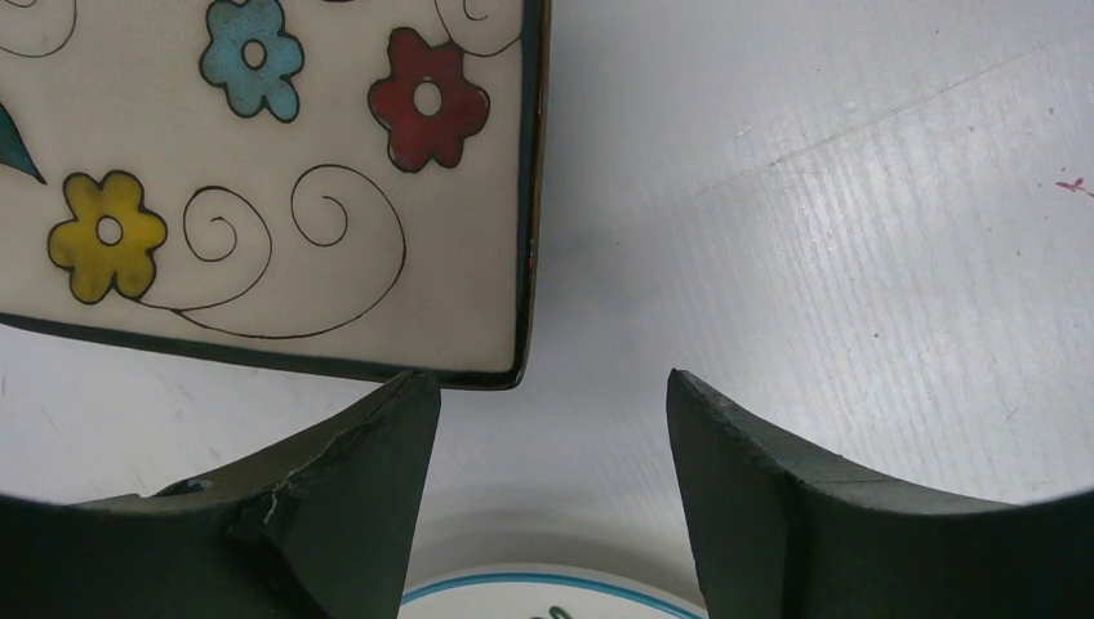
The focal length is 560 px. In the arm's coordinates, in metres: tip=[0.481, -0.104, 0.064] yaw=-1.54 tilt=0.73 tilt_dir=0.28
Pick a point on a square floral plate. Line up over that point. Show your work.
Square floral plate: pixel (257, 181)
Going straight down, the gripper lands at: (574, 352)
Gap right in the image ≈ -0.103 m
Gap up in the image ≈ 0.055 m
Image right, in the arm's axes = (cos(yaw), sin(yaw)) = (cos(-1.54), sin(-1.54)) = (0.031, -1.000)
Image up, in the arm's axes = (-sin(yaw), cos(yaw)) = (1.000, 0.031)
Move = gap right * image right + gap up * image up = -0.103 * (0.031, -1.000) + 0.055 * (1.000, 0.031) = (0.052, 0.105) m
New position = tip + move = (0.481, -0.104) + (0.052, 0.105) = (0.533, 0.001) m
Length of the move = sqrt(0.052^2 + 0.105^2) = 0.117 m
Lined up before the move (within 0.02 m)? 0.117 >= 0.02, so no
